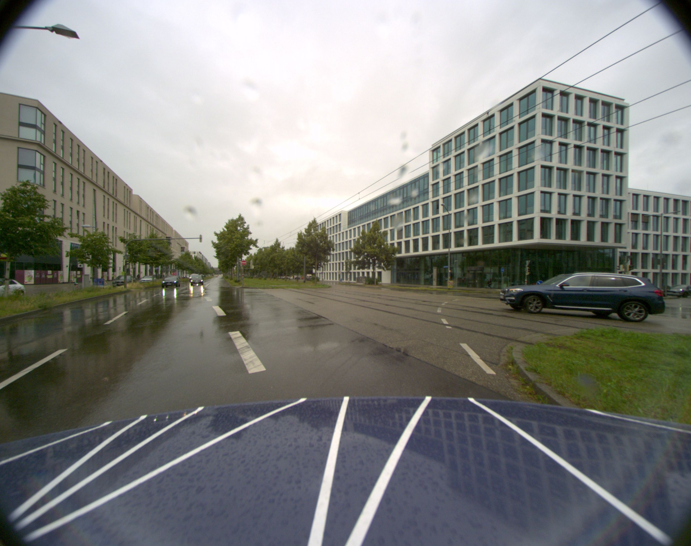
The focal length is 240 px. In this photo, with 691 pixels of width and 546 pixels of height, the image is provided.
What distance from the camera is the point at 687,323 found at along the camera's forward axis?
939cm

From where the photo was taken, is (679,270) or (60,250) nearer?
(60,250)

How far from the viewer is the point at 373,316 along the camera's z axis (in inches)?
358

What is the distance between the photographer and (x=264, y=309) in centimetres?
1096

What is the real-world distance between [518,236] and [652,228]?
32077 millimetres

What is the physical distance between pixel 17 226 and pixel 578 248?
56581 mm

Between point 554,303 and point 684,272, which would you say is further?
point 684,272

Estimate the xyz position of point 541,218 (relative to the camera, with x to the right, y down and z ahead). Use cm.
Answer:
(2540, -744, 3162)

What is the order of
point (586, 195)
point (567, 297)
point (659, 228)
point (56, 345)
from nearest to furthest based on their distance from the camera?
point (56, 345) < point (567, 297) < point (586, 195) < point (659, 228)

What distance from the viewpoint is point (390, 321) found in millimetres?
8125

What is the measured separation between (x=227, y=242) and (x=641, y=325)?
36629mm

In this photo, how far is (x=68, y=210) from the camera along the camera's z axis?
39518mm

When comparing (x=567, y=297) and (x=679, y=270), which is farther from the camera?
(x=679, y=270)

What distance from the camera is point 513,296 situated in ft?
34.5

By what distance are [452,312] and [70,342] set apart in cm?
1219

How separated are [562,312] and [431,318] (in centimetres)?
494

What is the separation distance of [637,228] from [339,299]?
59.7m

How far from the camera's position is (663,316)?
26.6 feet

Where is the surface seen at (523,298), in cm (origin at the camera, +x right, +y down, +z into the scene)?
(701, 89, 966)

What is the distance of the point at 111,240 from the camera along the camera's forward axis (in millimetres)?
20407

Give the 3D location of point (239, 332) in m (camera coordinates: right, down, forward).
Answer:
(-3.02, 1.60, 6.82)

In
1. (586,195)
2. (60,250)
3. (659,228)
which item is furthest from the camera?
(659,228)

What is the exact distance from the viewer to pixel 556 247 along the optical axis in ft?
116
